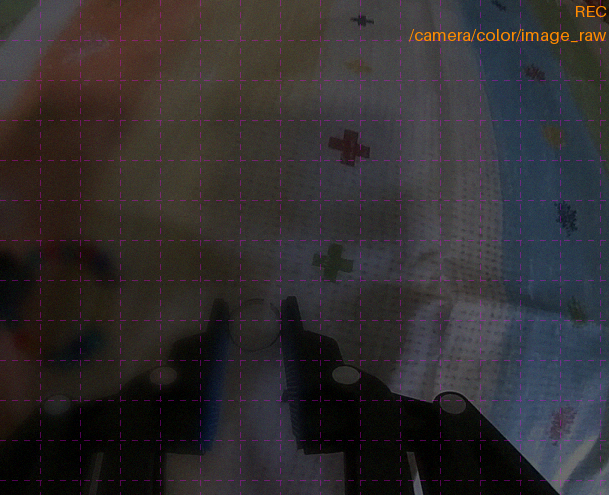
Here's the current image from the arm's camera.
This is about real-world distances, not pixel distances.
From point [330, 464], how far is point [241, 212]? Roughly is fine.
around 11 cm

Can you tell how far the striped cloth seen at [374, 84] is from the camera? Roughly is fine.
around 18 cm

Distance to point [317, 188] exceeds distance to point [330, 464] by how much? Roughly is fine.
around 3 cm

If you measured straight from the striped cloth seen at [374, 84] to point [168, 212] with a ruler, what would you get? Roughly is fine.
around 13 cm

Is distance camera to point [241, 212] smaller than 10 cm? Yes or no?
no

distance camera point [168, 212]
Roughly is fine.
around 15 cm

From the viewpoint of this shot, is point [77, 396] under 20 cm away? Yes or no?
yes

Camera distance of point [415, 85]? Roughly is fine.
around 18 cm

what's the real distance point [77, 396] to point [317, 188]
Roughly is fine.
around 14 cm

